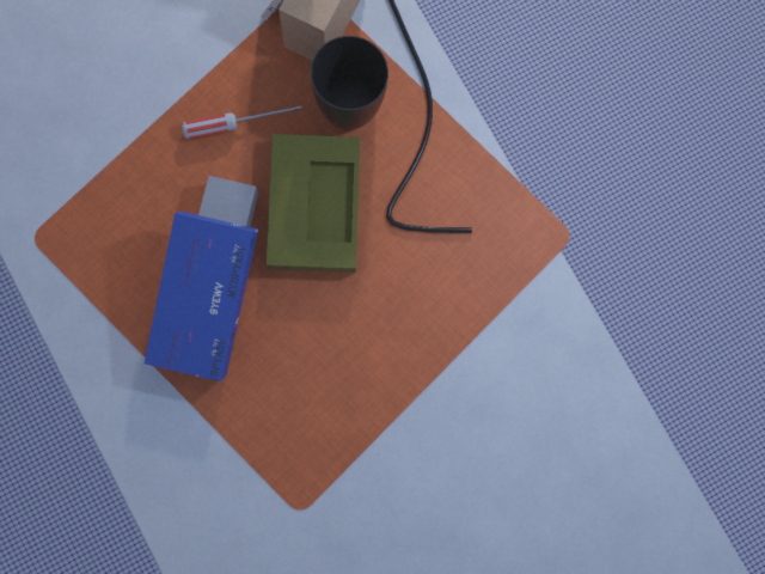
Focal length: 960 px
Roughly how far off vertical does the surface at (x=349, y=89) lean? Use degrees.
90
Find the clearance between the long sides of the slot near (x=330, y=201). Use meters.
0.05
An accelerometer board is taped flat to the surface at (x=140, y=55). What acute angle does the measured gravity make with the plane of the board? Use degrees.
90
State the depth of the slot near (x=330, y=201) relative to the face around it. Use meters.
0.01
